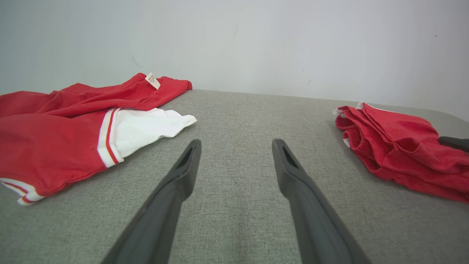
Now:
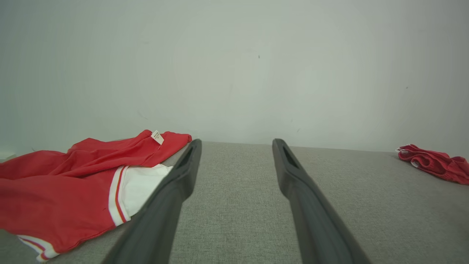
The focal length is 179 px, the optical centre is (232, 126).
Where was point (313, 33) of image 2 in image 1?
out of view
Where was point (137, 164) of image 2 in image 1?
[131, 107]
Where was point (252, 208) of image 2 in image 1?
[262, 153]
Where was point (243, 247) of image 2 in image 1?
[252, 191]
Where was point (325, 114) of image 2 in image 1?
[341, 63]
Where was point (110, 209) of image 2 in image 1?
[99, 149]
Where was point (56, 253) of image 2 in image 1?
[40, 196]
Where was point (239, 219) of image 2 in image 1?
[247, 163]
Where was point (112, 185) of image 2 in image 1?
[103, 126]
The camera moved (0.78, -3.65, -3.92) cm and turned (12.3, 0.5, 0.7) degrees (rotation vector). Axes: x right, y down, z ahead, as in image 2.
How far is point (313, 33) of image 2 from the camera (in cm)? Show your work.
Match in image 1: out of view, so can't triangulate
Depth by eye: about 54.4 cm
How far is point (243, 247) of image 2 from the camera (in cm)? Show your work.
Match in image 1: (252, 191)
Lens distortion: small
With the camera's turn undone = (252, 191) rotated by (-12.3, -0.5, -0.7) degrees = (254, 239)
Disparity in x = 254 - 243 = 11 px
Pixels from centre = 254 - 232 = 22 px
Depth = (focal length * move right - pixels from centre * move ahead) / disparity = (179 * 0.78 - 22 * (-3.92)) / 11 = (139.62 - (-86.24)) / 11 = 225.86 / 11 = 20.5 cm
